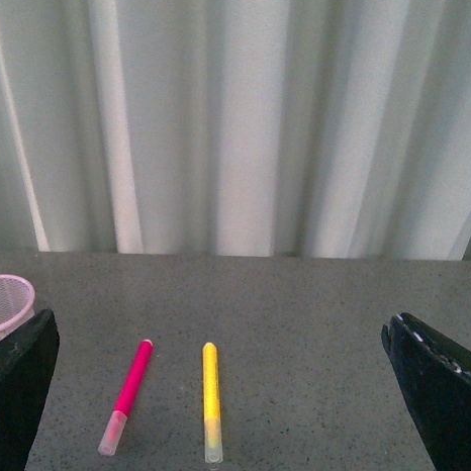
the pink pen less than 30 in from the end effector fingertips Yes.
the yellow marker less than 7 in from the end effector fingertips No.
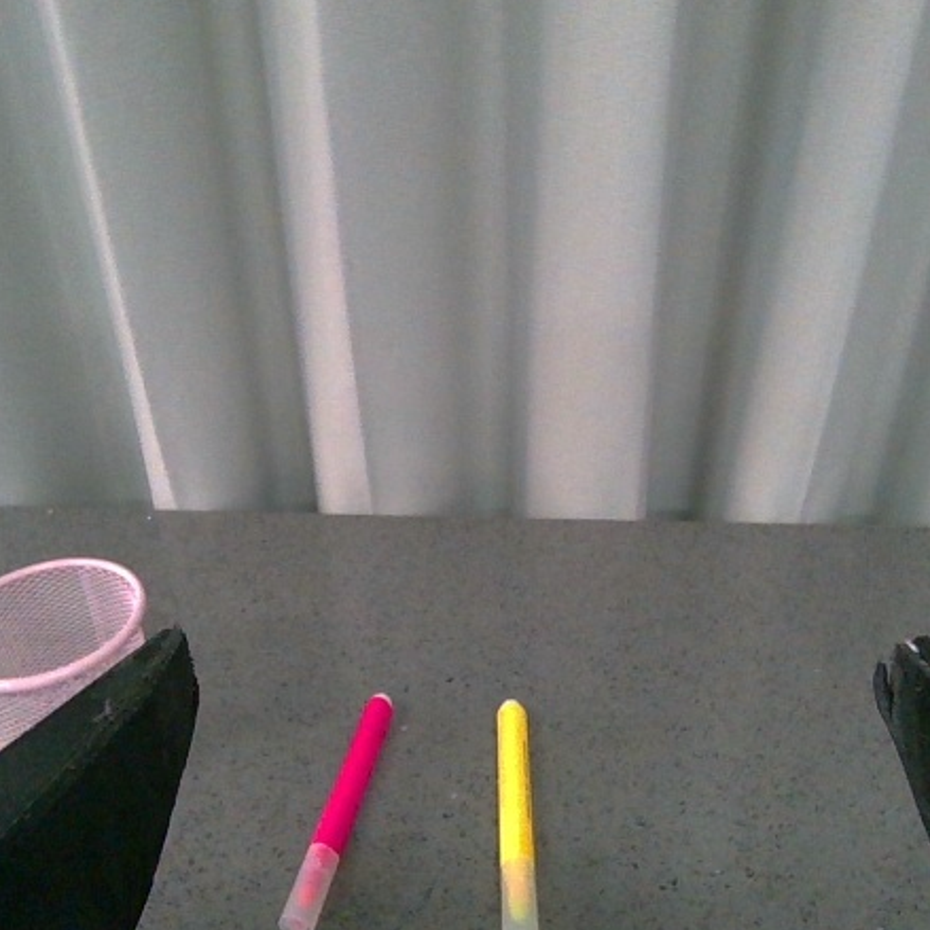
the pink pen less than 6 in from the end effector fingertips No.
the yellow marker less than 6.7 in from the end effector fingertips No.
